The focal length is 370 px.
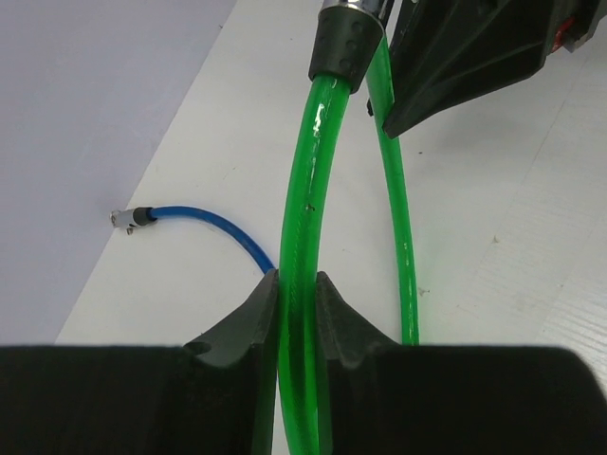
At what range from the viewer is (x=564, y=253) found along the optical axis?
0.227m

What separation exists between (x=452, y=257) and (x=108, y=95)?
448 mm

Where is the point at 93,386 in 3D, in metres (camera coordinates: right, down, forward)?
(-0.019, 0.013, 0.032)

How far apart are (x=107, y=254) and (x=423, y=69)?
1.620ft

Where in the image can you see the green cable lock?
[299, 218]

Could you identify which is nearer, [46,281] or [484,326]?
[484,326]

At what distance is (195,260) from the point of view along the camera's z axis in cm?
41.2

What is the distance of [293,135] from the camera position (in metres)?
0.387

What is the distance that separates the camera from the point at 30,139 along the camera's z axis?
0.419m

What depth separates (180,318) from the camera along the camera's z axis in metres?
0.398

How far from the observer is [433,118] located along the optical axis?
30.4 centimetres

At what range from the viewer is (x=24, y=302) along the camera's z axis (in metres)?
0.476

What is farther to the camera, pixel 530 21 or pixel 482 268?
pixel 482 268

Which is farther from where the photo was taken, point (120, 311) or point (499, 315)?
point (120, 311)

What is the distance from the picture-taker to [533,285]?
0.231 m

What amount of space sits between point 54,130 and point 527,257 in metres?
0.503

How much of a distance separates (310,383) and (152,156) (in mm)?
492

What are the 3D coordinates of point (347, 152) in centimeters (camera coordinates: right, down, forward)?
(3.8, -7.5, 34.2)
